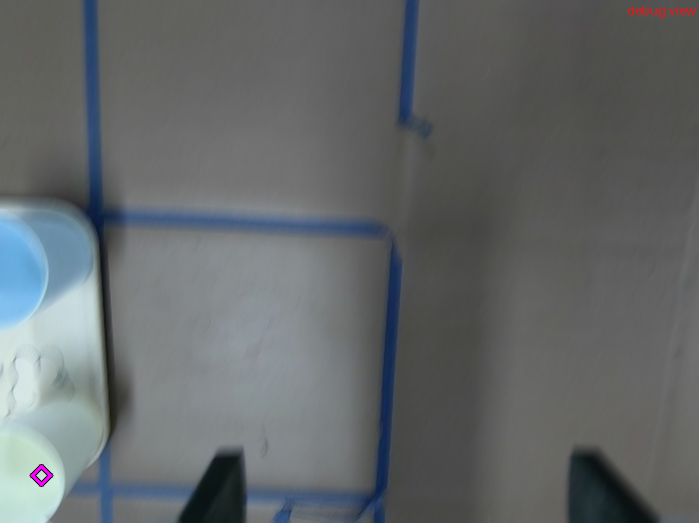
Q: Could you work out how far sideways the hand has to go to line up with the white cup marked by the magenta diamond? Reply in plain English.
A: Seen from the wrist camera, the white cup marked by the magenta diamond is offset from the fingertips by 282 mm to the left.
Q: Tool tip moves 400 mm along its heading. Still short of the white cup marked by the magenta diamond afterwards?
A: No
